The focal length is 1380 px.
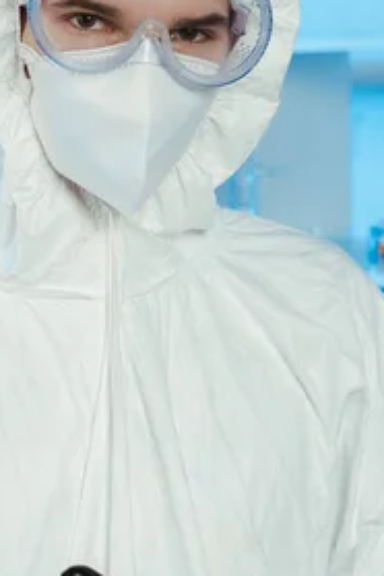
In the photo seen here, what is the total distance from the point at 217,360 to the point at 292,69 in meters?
1.22

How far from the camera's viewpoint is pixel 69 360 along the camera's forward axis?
1.14 metres

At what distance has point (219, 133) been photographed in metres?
1.29

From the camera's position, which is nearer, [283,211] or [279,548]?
[279,548]

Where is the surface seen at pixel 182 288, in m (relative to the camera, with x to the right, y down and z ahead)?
(-0.01, 0.00, 1.22)

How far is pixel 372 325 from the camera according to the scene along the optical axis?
48.7 inches

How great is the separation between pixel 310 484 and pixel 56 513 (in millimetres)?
223

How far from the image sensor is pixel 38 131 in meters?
1.17

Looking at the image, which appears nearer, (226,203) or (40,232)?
(40,232)

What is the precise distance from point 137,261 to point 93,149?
0.36 ft

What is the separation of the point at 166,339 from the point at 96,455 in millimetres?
134

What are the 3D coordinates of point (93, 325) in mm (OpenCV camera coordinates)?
(-83, 31, 1159)

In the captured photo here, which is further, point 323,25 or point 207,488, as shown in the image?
point 323,25

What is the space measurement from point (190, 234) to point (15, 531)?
33cm

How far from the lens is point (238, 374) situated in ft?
3.89

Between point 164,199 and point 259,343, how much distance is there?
0.15 meters

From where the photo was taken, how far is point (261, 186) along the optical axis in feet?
7.89

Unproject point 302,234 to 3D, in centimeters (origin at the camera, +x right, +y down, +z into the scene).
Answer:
(10, -5, 131)

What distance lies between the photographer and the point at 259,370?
119 centimetres

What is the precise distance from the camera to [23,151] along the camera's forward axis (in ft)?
3.81

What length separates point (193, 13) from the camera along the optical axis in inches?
45.3
